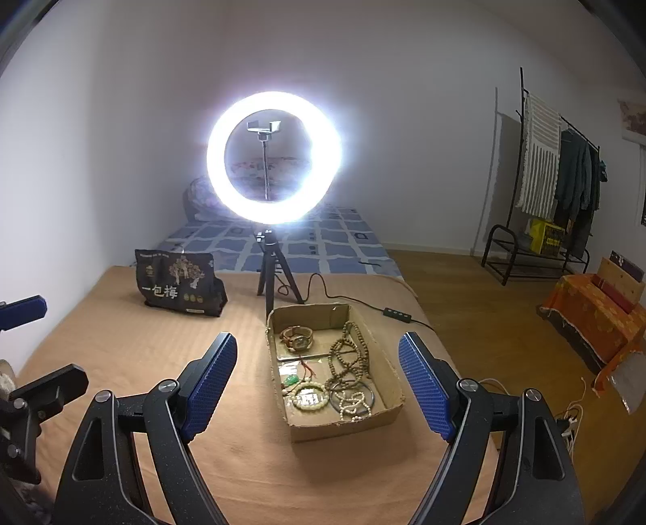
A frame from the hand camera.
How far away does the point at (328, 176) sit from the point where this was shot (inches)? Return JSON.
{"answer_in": 16.8}
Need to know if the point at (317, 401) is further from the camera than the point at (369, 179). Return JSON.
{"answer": false}
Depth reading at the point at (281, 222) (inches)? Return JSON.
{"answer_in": 19.1}
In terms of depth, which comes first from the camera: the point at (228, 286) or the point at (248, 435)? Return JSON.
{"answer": "point at (248, 435)"}
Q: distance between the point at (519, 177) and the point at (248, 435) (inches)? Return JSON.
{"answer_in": 82.9}
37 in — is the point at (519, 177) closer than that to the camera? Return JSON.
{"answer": false}
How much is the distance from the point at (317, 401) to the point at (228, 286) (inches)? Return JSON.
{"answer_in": 16.7}
